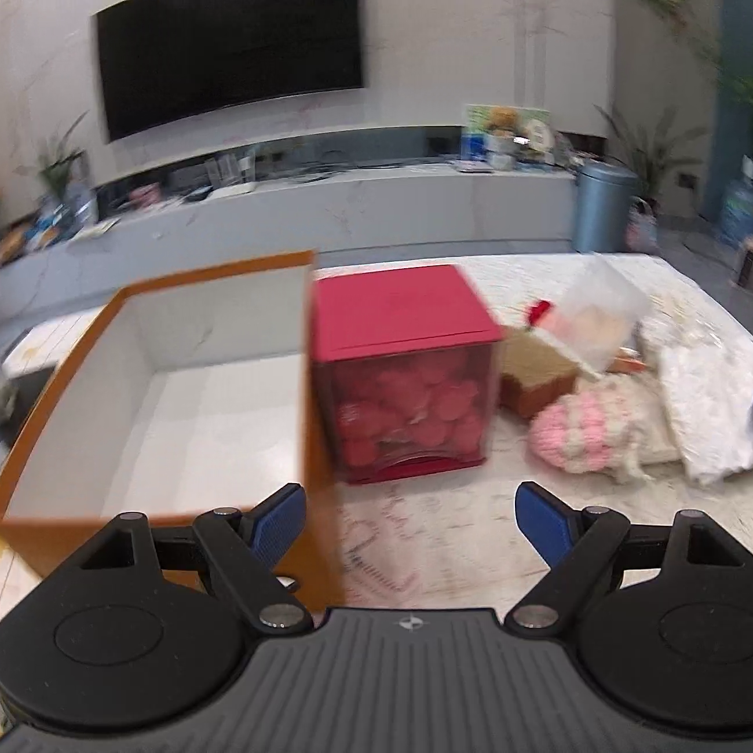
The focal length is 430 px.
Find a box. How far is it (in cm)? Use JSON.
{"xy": [406, 343], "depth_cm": 26.1}
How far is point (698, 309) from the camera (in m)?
0.533
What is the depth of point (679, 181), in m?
1.923
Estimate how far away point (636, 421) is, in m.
0.275
